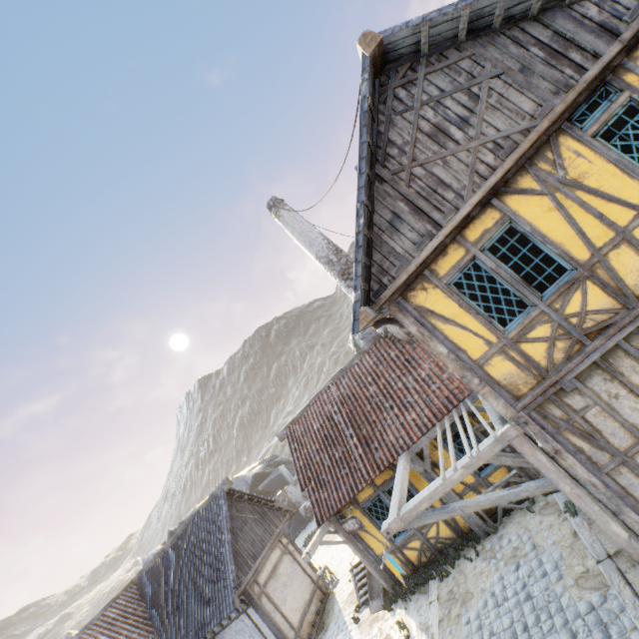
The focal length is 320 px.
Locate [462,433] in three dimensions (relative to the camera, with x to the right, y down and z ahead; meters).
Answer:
(3.00, 2.40, 6.70)

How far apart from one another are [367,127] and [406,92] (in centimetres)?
111

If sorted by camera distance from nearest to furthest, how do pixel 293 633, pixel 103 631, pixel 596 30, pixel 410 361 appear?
pixel 596 30
pixel 410 361
pixel 293 633
pixel 103 631

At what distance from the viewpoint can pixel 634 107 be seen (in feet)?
15.6

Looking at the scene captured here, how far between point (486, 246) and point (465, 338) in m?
1.64

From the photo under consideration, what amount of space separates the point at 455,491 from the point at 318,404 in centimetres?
518

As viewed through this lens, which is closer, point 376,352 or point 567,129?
point 567,129

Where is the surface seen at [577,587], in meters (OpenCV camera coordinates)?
(4.59, 4.77, 5.69)

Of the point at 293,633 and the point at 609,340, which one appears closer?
the point at 609,340

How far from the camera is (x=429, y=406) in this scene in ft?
29.0

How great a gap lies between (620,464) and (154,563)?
57.3 feet

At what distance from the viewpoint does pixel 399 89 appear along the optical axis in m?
5.54

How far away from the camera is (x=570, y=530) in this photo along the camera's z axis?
6.64 m

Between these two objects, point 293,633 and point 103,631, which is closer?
point 293,633

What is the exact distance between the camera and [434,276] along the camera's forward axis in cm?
579

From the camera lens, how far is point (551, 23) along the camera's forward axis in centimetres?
477

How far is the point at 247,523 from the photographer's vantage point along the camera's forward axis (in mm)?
12875

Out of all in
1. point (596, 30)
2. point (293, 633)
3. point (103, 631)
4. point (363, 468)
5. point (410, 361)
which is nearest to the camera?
point (596, 30)

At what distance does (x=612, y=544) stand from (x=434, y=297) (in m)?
5.51

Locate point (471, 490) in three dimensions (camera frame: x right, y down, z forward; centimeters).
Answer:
(416, 468, 873)

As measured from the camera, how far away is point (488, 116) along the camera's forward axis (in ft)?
16.9

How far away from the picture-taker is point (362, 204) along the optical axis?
5.21 m

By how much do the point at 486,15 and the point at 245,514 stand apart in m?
16.0
